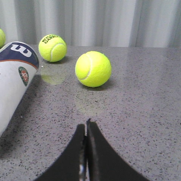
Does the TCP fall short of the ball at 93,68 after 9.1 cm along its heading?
yes
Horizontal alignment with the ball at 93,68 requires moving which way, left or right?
right
